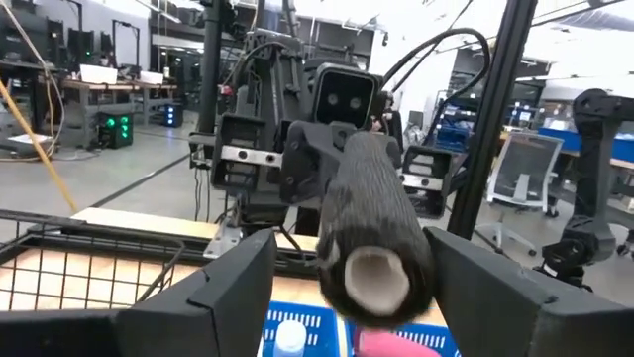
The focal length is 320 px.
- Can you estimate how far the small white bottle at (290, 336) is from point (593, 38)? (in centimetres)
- Straight line: 545.8 centimetres.
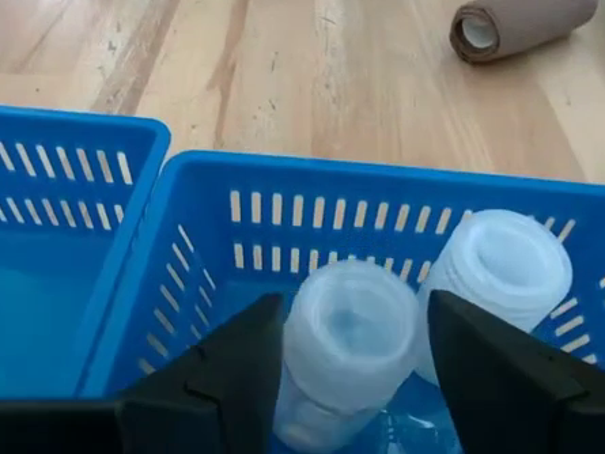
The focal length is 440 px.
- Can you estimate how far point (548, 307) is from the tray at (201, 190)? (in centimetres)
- Straight line: 10.4 centimetres.
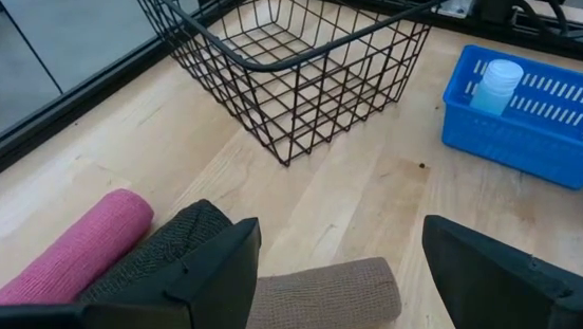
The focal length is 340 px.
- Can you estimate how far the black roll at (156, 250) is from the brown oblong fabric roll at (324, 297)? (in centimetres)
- Straight line: 11.4 centimetres.
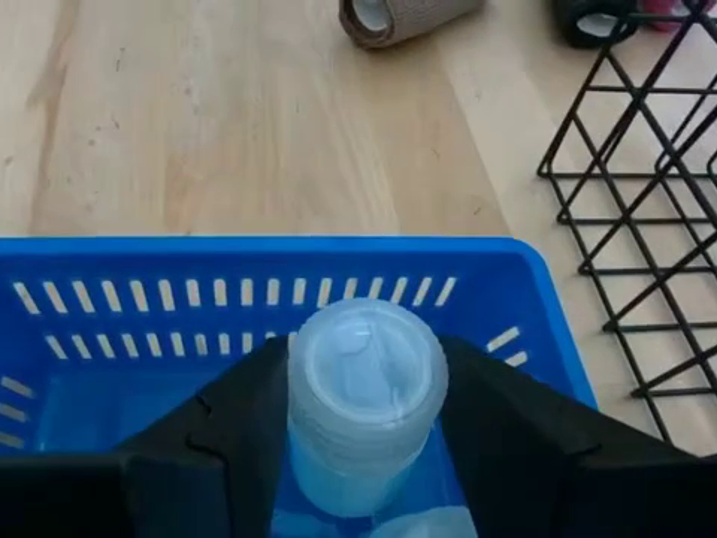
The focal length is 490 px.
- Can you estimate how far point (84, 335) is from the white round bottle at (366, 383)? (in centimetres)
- Straight line: 8.7 centimetres.
